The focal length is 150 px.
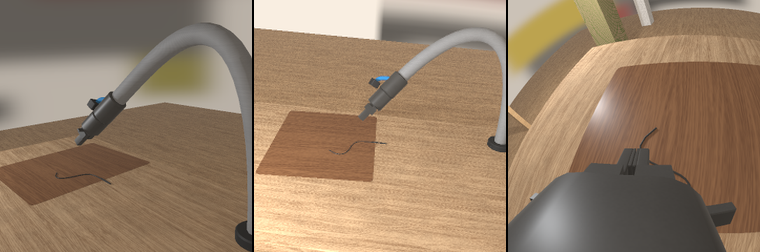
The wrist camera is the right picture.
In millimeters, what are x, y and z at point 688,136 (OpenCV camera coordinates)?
(90, 17, 233)

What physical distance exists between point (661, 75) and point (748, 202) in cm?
31.4

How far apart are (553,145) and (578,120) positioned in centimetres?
9.0

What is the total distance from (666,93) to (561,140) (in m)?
0.264

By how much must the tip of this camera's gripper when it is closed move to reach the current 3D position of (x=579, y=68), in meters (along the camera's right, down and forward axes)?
(-0.215, -0.248, 0.415)

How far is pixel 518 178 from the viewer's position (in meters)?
0.316

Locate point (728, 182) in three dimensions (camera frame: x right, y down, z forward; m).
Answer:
(0.132, 0.081, 0.170)

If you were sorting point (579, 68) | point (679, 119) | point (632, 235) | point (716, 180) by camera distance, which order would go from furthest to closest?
point (579, 68)
point (679, 119)
point (716, 180)
point (632, 235)

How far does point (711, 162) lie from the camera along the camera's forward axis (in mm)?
196

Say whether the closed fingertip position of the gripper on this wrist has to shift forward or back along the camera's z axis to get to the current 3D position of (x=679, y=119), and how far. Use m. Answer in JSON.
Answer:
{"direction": "forward", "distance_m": 0.145}

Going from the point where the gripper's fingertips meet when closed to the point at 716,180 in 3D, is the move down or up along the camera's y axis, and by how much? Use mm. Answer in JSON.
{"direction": "down", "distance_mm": 52}

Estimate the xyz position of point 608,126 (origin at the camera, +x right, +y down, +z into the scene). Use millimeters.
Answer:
(-52, 1, 302)

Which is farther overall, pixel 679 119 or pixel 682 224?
pixel 679 119

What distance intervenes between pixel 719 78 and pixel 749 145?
165mm

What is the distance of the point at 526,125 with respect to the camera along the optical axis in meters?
1.876

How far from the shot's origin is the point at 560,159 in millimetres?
297

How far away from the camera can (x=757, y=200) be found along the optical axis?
13.8 cm

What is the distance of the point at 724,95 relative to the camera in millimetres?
251

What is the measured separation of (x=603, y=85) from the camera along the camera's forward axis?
39.5 cm

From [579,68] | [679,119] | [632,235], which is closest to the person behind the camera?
[632,235]

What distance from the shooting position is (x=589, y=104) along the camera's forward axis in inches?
14.42

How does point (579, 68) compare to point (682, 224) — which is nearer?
point (682, 224)

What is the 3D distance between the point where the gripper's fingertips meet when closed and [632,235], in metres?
0.091

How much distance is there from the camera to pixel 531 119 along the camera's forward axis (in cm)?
208.6

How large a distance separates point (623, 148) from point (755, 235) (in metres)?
0.257

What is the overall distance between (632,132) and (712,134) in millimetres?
141
